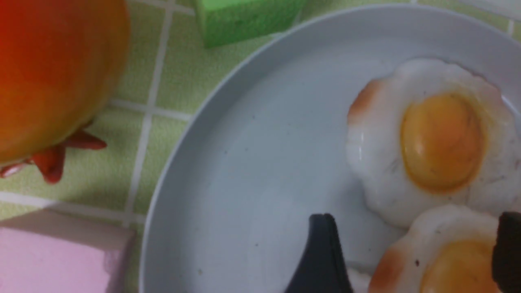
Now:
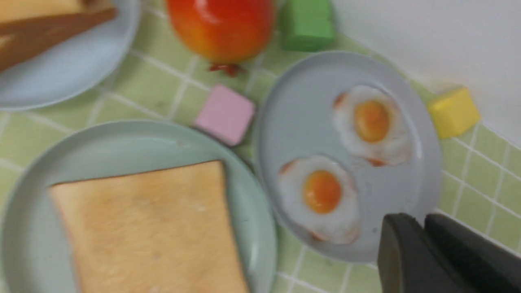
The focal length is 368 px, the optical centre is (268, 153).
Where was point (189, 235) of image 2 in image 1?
out of view
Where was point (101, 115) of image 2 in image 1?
out of view
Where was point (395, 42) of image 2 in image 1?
out of view
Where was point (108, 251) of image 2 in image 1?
out of view
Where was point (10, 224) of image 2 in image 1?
out of view
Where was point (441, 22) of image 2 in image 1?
out of view
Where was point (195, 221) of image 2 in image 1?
out of view
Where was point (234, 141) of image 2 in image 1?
out of view
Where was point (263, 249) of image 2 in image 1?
out of view
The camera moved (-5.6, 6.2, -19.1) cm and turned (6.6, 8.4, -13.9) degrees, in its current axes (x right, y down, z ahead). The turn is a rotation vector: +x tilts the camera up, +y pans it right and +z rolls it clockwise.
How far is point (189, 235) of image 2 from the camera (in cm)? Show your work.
In image 1: out of view, so can't triangulate
Depth ≈ 26.8 cm
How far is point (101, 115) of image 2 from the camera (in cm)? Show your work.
In image 1: out of view, so can't triangulate
Depth ≈ 27.3 cm
